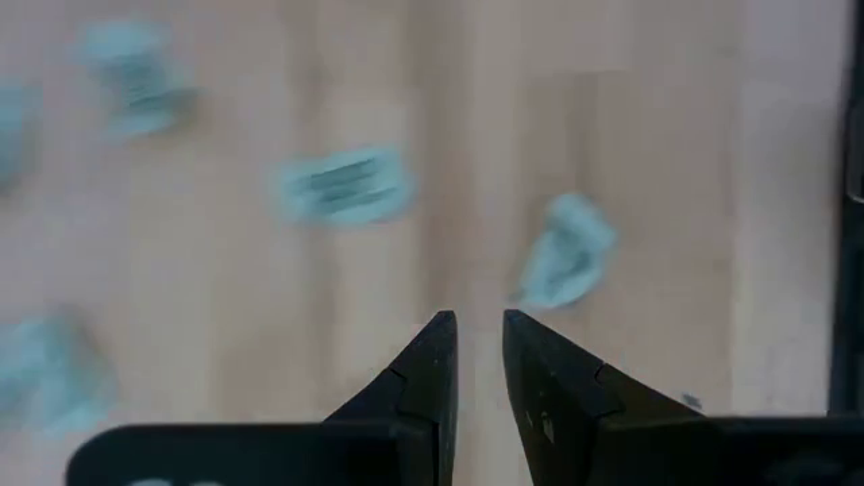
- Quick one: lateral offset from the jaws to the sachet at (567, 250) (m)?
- right by 0.047m
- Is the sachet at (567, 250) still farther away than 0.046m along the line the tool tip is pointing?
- yes
